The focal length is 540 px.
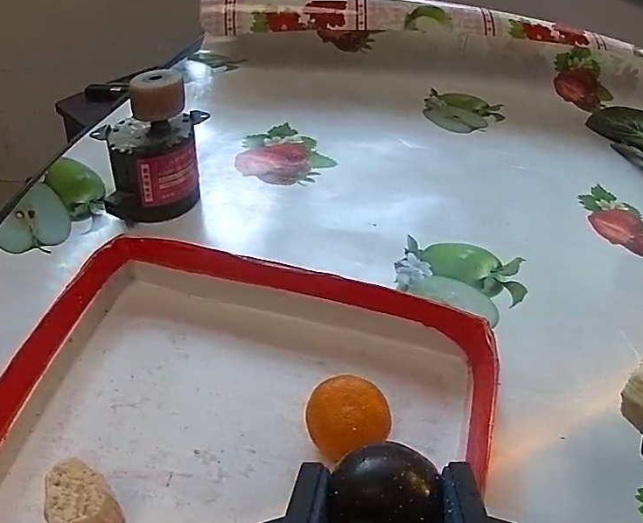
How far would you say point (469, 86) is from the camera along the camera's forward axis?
54.2 centimetres

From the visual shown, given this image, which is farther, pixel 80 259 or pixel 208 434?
pixel 80 259

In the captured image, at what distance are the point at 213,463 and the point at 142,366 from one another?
0.066m

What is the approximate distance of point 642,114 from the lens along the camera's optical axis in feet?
1.559

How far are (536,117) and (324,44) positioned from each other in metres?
0.236

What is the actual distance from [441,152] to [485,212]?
85mm

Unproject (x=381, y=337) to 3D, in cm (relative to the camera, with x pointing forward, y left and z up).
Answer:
(26.8, -3.0, -3.8)

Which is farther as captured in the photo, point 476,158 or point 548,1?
point 548,1

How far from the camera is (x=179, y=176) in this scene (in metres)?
0.331

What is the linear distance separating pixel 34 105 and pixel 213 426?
169.2 cm

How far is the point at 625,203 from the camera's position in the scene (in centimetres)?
39.8

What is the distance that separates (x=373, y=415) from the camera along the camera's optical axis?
205mm

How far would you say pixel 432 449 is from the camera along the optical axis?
0.729 feet

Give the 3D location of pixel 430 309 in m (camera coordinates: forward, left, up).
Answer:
(0.252, -0.052, -0.022)

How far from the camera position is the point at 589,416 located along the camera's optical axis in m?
0.238

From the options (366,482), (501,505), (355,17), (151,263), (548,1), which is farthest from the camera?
(548,1)

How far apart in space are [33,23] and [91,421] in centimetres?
157.9

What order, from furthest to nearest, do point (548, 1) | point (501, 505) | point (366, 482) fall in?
1. point (548, 1)
2. point (501, 505)
3. point (366, 482)

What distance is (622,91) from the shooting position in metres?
0.543

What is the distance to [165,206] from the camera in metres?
0.337

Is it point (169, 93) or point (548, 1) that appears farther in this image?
point (548, 1)

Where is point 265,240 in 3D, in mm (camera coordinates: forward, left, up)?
(330, 34, 13)

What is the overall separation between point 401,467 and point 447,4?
490 millimetres
